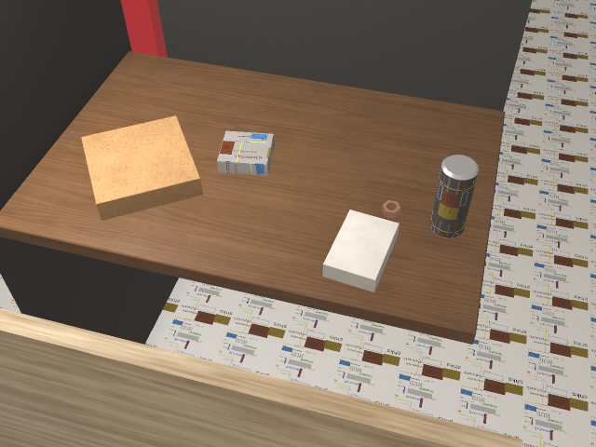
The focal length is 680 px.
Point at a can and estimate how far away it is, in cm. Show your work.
Pixel: (453, 196)
Endpoints: (435, 192), (470, 199)
Apparent size = sqrt((470 - 435)**2 + (199 - 192)**2) = 36 px
Real size ~ 5.1 cm
Distance = focal length * real size / apparent size = 680 * 5.1 / 36 = 96.3 cm
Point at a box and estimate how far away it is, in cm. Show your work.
Pixel: (360, 250)
Endpoints: (335, 239), (387, 260)
Apparent size = sqrt((387 - 335)**2 + (260 - 239)**2) = 56 px
Real size ~ 8.4 cm
Distance = focal length * real size / apparent size = 680 * 8.4 / 56 = 102.0 cm
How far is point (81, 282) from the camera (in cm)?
142.8
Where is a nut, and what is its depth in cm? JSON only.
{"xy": [393, 206], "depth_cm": 110.4}
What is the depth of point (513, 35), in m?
1.373
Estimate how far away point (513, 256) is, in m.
2.025
